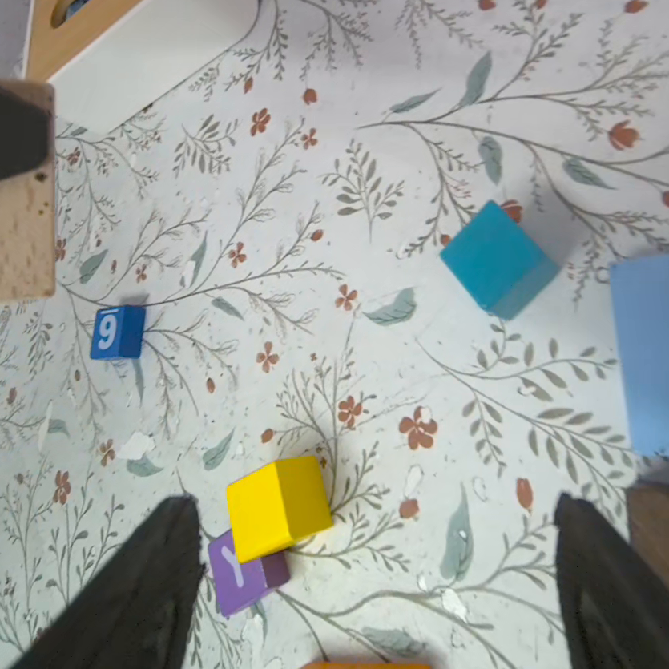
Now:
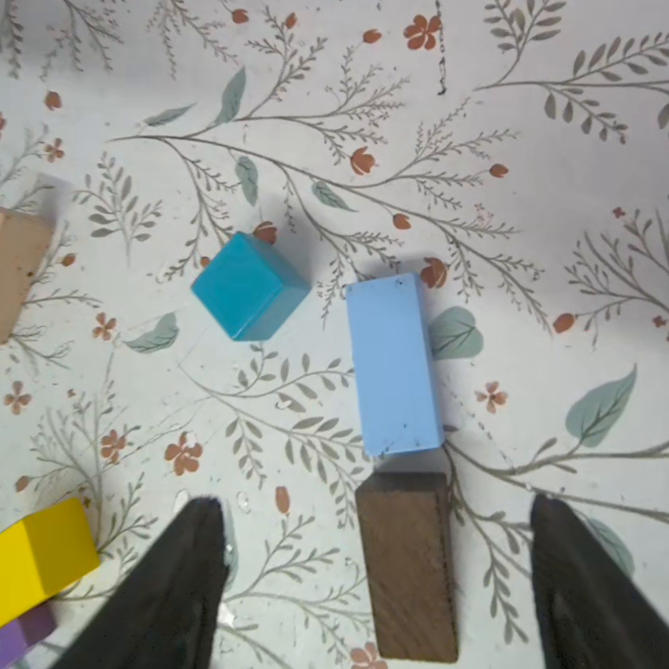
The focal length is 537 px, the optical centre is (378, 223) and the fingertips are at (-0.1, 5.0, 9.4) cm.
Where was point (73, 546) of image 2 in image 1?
[313, 499]
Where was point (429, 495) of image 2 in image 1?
out of view
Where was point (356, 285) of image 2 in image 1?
[618, 268]
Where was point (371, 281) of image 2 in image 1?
[637, 264]
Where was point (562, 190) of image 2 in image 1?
out of view
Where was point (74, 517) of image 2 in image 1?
[314, 473]
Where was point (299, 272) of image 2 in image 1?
[546, 253]
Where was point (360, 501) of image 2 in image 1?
[632, 505]
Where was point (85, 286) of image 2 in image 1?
[330, 259]
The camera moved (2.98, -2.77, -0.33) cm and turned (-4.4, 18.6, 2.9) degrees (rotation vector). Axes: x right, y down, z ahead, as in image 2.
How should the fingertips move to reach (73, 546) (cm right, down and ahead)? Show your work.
In image 1: (313, 499)
Lens distortion: small
Corrected for the turn = (313, 499) rotated by (4.4, -18.6, -2.9) degrees = (143, 479)
Parallax in x = 143 − 73 = 70 px
Pixels from centre = 143 − 378 = -235 px
Depth = (focal length × move right − pixels from centre × move ahead) ÷ parallax = (537 × 2.98 − (-235) × (-0.33)) ÷ 70 = (1600.26 − 77.55) ÷ 70 = 1522.71 ÷ 70 = 21.8 cm
Right of the camera ≈ -12.5 cm
Down from the camera ≈ 12.4 cm
Offset = (right, down, depth) − fingertips = (-12.5, 12.4, 21.8) − (-0.1, 5.0, 9.4) = (-12.4, 7.4, 12.4) cm
Between the fingers? no
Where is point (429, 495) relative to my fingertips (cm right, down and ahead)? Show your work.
In image 1: out of view, so can't triangulate
Depth ≈ 18.1 cm
Right of the camera ≈ 1.7 cm
Down from the camera ≈ 8.6 cm
Offset = (right, down, depth) − fingertips = (1.7, 8.6, 18.1) − (-0.1, 5.0, 9.4) = (1.8, 3.6, 8.7) cm
Between the fingers? no
